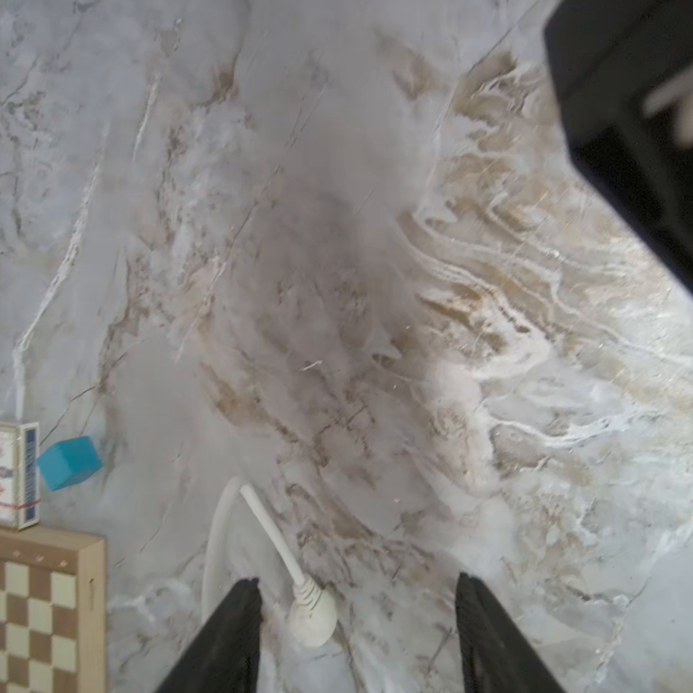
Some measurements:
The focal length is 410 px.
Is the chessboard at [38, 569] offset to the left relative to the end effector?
yes

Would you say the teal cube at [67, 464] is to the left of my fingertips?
yes

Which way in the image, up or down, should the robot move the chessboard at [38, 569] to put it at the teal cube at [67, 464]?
up

